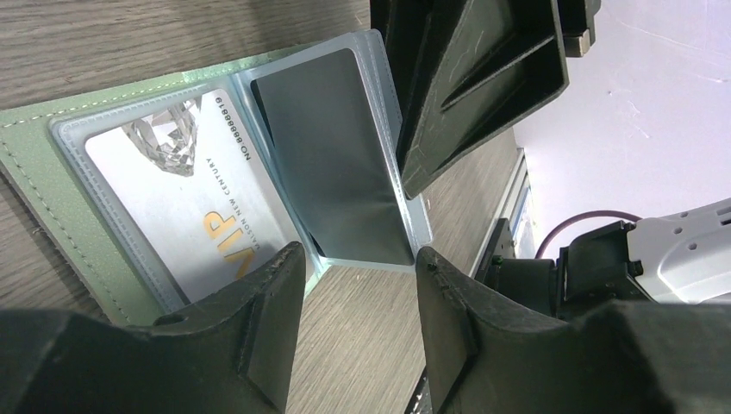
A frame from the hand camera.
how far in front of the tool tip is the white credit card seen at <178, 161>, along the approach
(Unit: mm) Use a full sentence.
Depth-wise, along the approach, the white credit card seen at <178, 161> lies in front of the fingers by 7 mm.
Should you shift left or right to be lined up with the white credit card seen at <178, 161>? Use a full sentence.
In the photo, the white credit card seen at <178, 161> is found to the left of the gripper.
